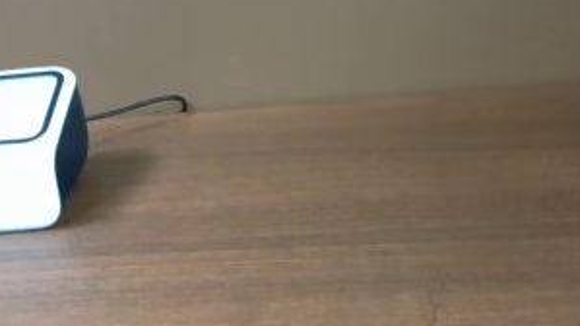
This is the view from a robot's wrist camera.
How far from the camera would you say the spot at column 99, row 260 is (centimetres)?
43.9 centimetres
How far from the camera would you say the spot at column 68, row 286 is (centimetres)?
41.6 centimetres
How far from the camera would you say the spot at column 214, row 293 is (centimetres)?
39.6 centimetres
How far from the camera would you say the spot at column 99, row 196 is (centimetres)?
51.3 centimetres
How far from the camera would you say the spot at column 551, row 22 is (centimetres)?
59.5 centimetres
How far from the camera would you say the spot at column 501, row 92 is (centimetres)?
61.7 centimetres
